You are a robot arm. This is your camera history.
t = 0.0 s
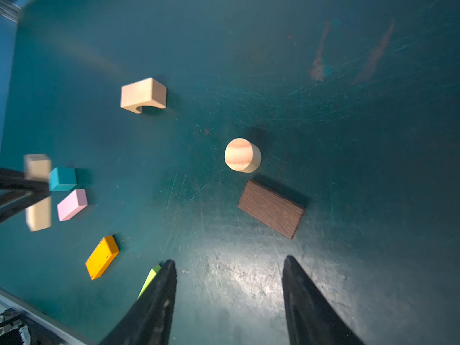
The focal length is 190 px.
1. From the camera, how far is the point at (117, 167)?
309 millimeters.
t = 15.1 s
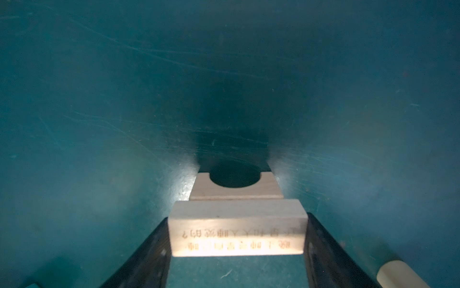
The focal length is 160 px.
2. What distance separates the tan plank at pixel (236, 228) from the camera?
78 millimeters.
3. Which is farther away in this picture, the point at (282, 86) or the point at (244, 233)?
The point at (282, 86).
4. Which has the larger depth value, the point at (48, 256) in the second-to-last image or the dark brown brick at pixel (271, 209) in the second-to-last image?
The point at (48, 256) in the second-to-last image.
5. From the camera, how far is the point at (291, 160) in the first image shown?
199 millimeters.
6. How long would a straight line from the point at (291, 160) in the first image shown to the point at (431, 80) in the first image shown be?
124 millimeters.
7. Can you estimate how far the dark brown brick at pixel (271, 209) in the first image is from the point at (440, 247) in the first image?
124 millimeters.
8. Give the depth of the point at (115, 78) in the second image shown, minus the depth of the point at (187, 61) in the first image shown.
-152 millimeters.
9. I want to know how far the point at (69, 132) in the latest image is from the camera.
118 millimeters.
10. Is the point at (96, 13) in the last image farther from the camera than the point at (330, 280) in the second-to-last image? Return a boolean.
False
